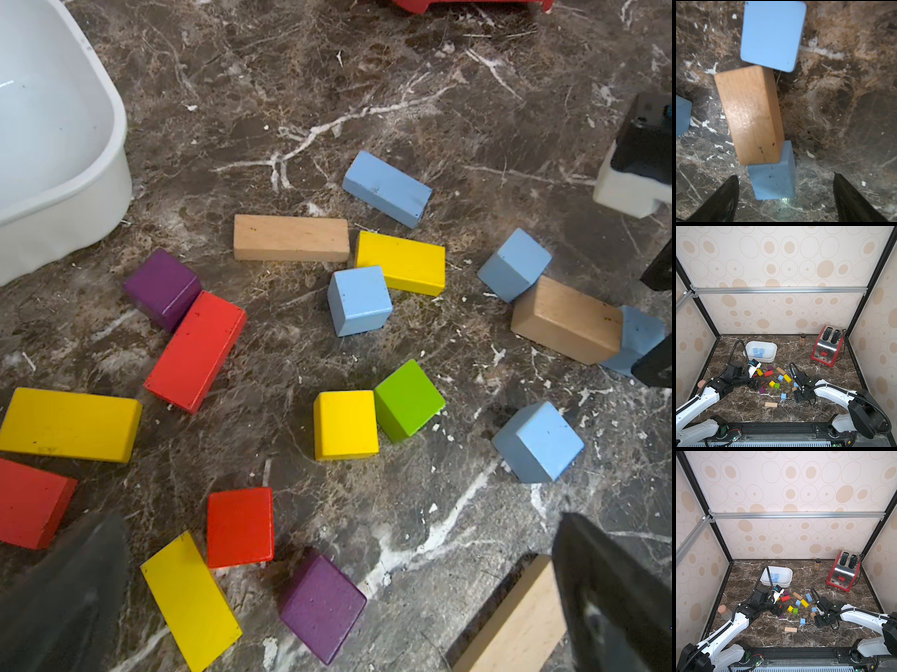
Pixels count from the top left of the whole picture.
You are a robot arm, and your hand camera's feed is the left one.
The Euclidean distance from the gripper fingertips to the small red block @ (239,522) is 0.122 metres.
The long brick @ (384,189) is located 0.244 metres from the end effector's fingertips.
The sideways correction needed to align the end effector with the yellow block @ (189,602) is 0.069 metres to the left.
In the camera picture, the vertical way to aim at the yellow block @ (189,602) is down.
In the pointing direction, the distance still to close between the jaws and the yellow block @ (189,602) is 0.052 metres.
